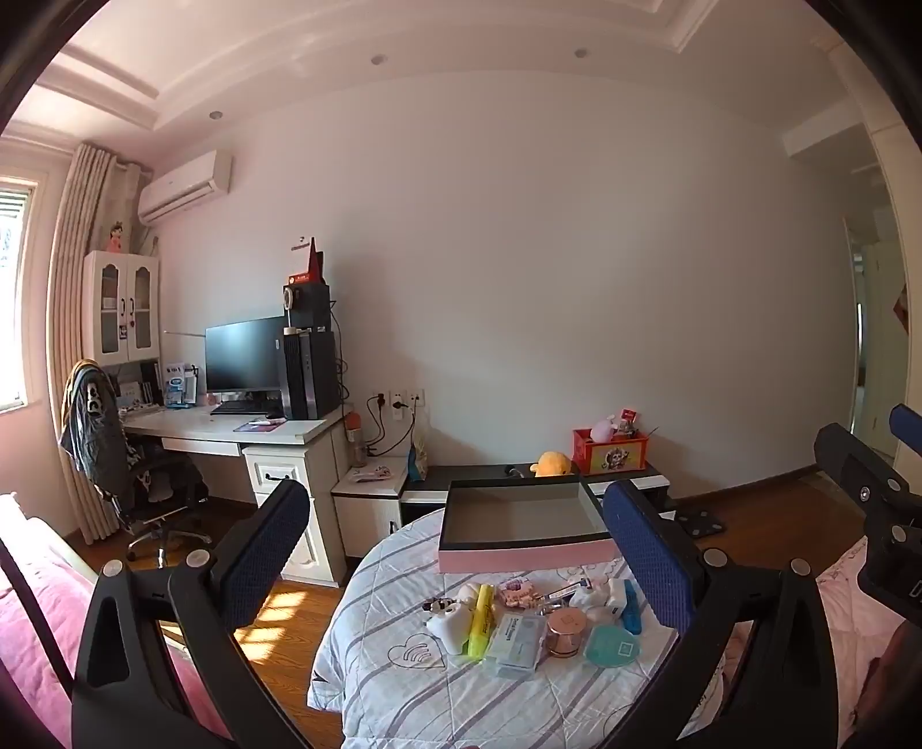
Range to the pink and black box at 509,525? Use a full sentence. Looking through the camera, the pink and black box at 509,525 is about 61.4 cm away.
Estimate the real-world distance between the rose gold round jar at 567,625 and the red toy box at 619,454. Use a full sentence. The Euclidean distance from the rose gold round jar at 567,625 to the red toy box at 619,454 measures 131.0 cm.
